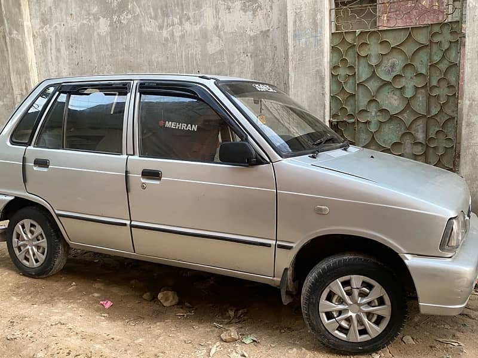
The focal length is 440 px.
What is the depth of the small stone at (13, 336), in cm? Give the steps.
Edge pixels: (6, 339), (20, 334)
Physical size ≈ 11.2 cm
Size in the image = √((20 − 6)² + (339 − 334)²) = 15 px
Depth = focal length × physical size / size in the image = 440 × 11.2 / 15 = 328.5 cm
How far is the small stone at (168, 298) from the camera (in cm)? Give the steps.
Edge pixels: (157, 298), (178, 298)
Physical size ≈ 19.3 cm
Size in the image = 178 − 157 = 21 px
Depth = focal length × physical size / size in the image = 440 × 19.3 / 21 = 404.4 cm
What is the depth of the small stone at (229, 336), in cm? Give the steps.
Edge pixels: (219, 336), (239, 335)
Physical size ≈ 14.7 cm
Size in the image = √((239 − 219)² + (336 − 335)²) = 20 px
Depth = focal length × physical size / size in the image = 440 × 14.7 / 20 = 323.4 cm
